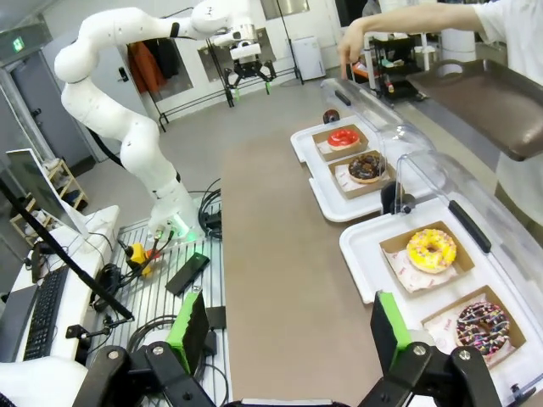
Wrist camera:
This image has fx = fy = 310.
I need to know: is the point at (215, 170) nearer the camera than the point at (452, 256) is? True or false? False.
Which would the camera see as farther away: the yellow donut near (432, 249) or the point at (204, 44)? The point at (204, 44).
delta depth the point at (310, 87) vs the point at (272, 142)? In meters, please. 2.58 m.
